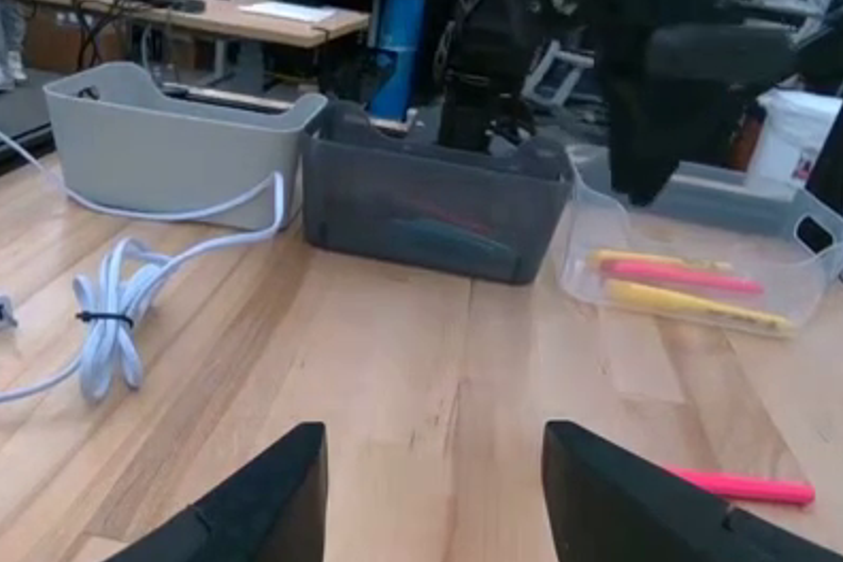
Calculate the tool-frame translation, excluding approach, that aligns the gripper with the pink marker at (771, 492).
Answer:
right: 18.2 centimetres, down: 13.0 centimetres
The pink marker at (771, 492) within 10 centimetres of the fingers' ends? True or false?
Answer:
false
